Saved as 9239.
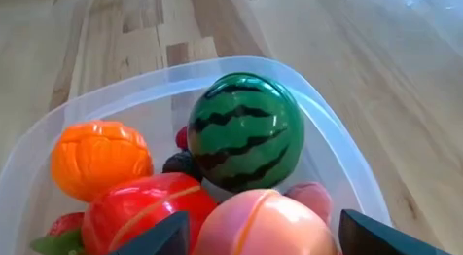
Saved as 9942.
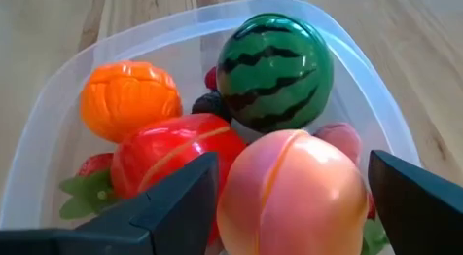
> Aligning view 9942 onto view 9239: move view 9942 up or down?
down
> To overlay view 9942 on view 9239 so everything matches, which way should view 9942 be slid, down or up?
down
